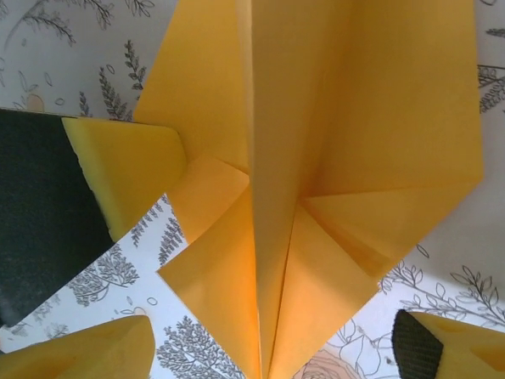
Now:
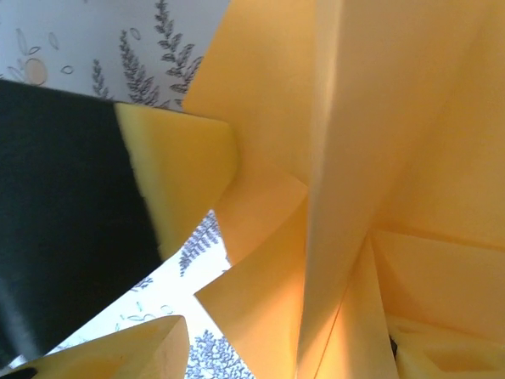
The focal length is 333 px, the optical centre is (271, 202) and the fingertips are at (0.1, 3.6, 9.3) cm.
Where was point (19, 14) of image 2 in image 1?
[21, 59]
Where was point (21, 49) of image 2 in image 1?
[23, 87]
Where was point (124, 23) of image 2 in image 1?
[101, 61]
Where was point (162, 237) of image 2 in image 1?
[112, 222]
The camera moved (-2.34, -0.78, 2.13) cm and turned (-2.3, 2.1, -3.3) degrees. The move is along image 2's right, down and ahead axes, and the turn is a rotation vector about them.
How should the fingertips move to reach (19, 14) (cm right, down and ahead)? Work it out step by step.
Same point in image 1: (21, 59)
Lens distortion: small, but the shift is too small to rely on once the turn is undone
Depth by eye ≈ 13.7 cm
Right of the camera = (x - centre x) × depth / focal length = (19 - 271) × 13.7 / 333 = -10.4 cm
Down from the camera = (y - centre y) × depth / focal length = (14 - 202) × 13.7 / 333 = -7.7 cm
From the fingertips = (right, down, depth) - fingertips = (-10.4, -7.7, 13.7) - (0.1, 3.6, 9.3) = (-10.5, -11.3, 4.4) cm
Would closing now pinch that exact spot? no
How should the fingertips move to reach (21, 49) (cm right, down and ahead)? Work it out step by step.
Same point in image 1: (23, 87)
Lens distortion: small, but the shift is too small to rely on once the turn is undone
Depth by eye ≈ 14.2 cm
Right of the camera ≈ -10.8 cm
Down from the camera ≈ -6.6 cm
From the fingertips = (right, down, depth) - fingertips = (-10.8, -6.6, 14.2) - (0.1, 3.6, 9.3) = (-10.9, -10.2, 4.9) cm
Would closing now pinch that exact spot? no
